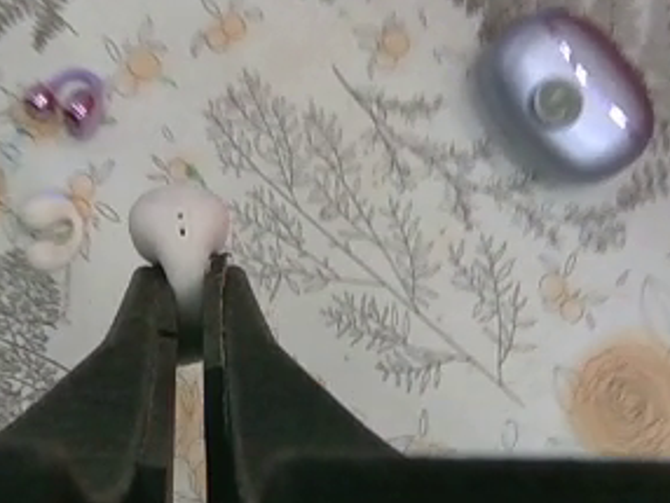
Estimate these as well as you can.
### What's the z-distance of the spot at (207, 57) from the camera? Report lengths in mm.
about 339 mm

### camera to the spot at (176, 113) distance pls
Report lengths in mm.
about 337 mm

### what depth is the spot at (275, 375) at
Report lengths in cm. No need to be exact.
about 10 cm

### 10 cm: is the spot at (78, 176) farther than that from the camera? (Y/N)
Y

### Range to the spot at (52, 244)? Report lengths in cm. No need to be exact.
about 33 cm

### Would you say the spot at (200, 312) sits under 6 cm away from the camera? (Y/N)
N

